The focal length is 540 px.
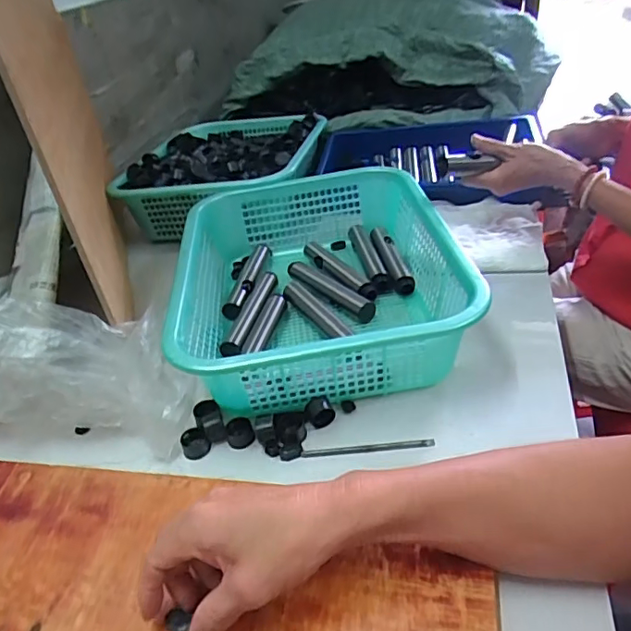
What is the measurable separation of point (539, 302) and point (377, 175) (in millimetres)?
266

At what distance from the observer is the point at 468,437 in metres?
0.481

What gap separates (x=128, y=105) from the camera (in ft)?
3.150

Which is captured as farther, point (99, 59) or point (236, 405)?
point (99, 59)

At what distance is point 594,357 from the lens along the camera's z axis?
72.5 centimetres

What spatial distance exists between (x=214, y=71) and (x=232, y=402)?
3.045 feet

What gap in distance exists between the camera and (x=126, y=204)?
799mm

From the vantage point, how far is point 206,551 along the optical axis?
1.089 ft

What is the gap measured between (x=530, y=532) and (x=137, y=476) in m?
0.319

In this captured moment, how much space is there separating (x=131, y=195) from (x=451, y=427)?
55.1 centimetres

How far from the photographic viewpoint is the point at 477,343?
1.900 feet

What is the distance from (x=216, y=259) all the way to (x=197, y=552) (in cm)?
45.8

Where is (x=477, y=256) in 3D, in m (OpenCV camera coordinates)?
(0.207, -0.075, 0.684)

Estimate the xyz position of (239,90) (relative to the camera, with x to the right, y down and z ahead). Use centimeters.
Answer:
(-14.5, -42.7, 101.9)

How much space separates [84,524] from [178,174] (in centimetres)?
51.6

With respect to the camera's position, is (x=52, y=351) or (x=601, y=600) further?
(x=52, y=351)

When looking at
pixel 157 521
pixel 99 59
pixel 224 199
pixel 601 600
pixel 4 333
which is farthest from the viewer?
pixel 99 59

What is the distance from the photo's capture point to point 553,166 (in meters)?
0.630

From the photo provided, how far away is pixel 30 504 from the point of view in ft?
1.508

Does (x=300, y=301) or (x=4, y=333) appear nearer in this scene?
(x=4, y=333)

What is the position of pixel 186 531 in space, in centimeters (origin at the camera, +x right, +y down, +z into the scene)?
(-8.1, 13.5, 33.5)

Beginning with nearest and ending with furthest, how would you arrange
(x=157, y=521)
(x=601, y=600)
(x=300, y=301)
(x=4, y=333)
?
(x=601, y=600) < (x=157, y=521) < (x=4, y=333) < (x=300, y=301)

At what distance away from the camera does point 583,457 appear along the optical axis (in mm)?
357
